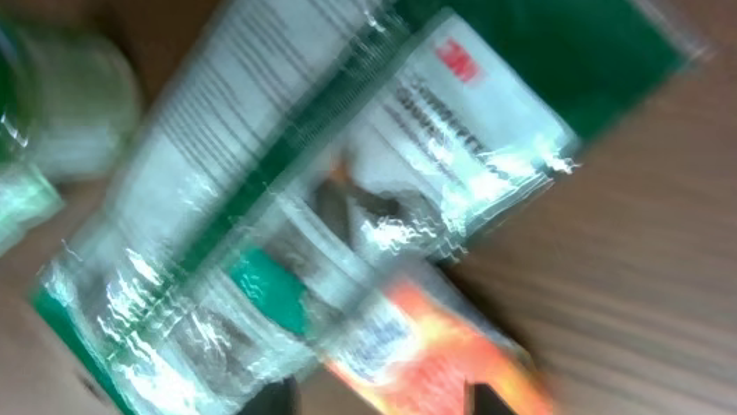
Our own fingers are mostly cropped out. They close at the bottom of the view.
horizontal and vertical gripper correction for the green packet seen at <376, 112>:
Right: 0.2 centimetres / up: 4.5 centimetres.
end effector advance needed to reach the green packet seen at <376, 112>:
10.2 centimetres.
